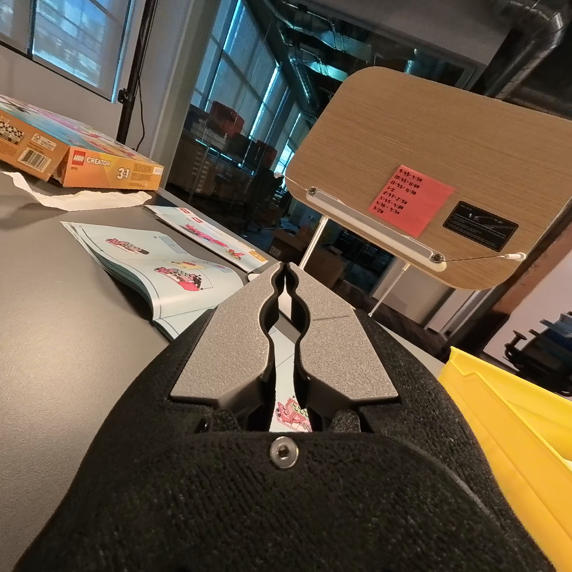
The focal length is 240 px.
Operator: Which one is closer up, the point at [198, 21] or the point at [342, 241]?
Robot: The point at [198, 21]
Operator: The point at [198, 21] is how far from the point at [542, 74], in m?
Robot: ~3.52 metres
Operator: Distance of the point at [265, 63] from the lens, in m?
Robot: ~4.19 metres
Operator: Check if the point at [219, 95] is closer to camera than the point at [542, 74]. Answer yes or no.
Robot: No
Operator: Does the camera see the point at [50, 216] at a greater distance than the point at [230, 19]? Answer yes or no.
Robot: No
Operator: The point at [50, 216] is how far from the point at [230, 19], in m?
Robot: ~4.67 metres
